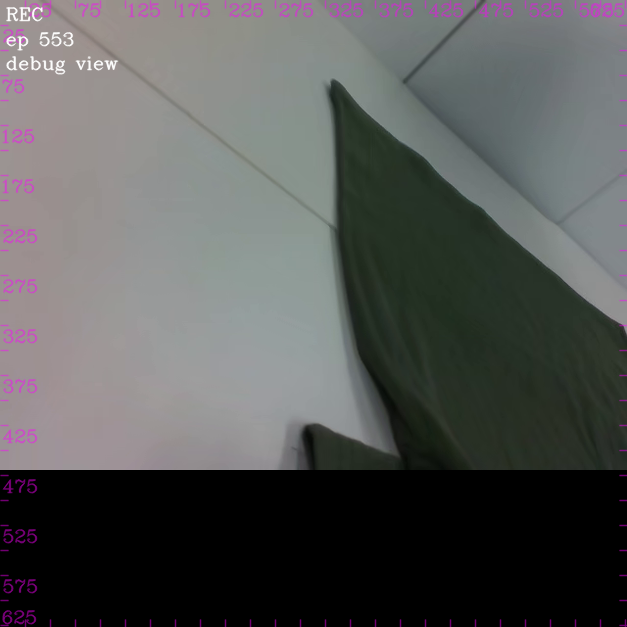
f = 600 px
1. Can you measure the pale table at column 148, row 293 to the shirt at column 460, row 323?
roughly 26.7 centimeters
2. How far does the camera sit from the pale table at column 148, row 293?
roughly 23.4 centimeters
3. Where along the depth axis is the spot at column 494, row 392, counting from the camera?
roughly 39.3 centimeters
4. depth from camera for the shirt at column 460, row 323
roughly 43.3 centimeters
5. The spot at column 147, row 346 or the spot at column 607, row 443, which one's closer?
the spot at column 147, row 346
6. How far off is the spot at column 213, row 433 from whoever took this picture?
roughly 21.1 centimeters
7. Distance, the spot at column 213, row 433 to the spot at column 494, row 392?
roughly 24.1 centimeters
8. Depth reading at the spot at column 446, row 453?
roughly 28.9 centimeters
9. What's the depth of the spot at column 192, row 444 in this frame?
roughly 20.2 centimeters
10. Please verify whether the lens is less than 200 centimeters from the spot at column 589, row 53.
yes
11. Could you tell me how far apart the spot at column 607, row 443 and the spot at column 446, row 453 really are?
roughly 26.0 centimeters
